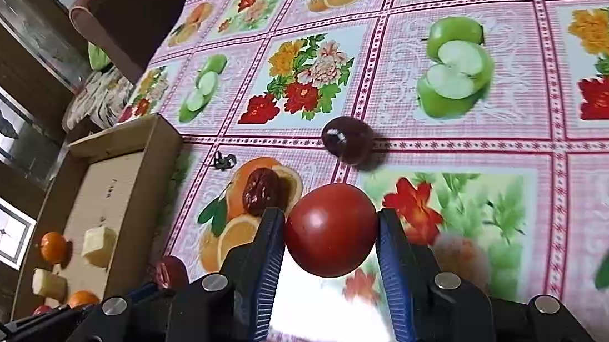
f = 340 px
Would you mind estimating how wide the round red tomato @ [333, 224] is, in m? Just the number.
0.032
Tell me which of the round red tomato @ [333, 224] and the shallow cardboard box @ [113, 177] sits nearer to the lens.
round red tomato
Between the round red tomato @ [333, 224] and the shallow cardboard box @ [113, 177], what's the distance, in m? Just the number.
0.312
